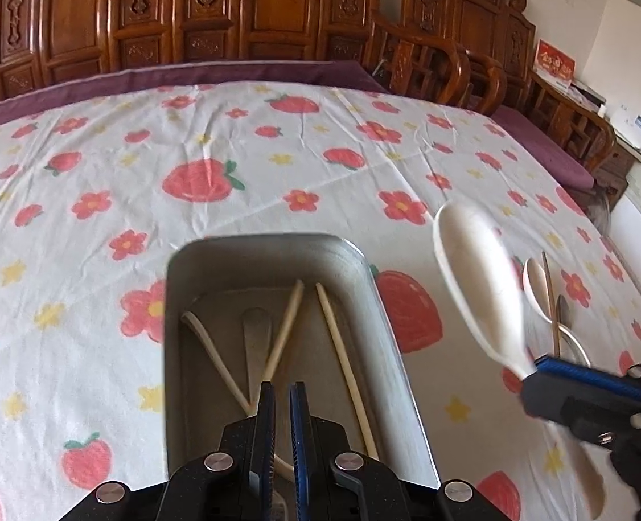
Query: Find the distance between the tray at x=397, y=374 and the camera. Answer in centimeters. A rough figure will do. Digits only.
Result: 18
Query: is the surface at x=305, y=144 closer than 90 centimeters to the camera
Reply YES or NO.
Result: YES.
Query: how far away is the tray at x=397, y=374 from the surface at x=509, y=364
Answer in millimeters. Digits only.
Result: 71
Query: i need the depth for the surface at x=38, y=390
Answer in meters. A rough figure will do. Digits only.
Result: 0.16
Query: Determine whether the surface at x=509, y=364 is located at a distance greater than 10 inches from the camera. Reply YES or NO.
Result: NO.
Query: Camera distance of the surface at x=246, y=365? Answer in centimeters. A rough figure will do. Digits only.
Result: 21
